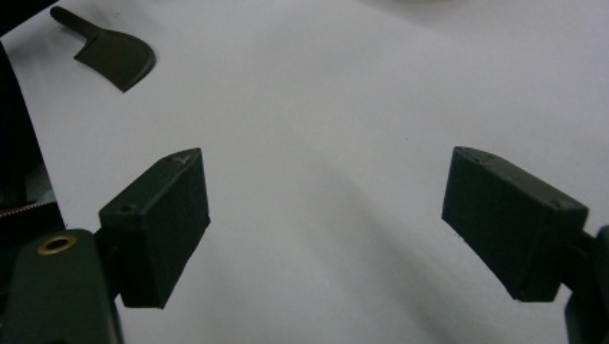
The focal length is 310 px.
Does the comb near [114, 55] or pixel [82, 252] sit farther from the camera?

The comb near [114, 55]

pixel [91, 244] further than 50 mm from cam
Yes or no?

Yes

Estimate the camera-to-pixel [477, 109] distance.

170 mm

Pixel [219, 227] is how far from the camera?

172 mm

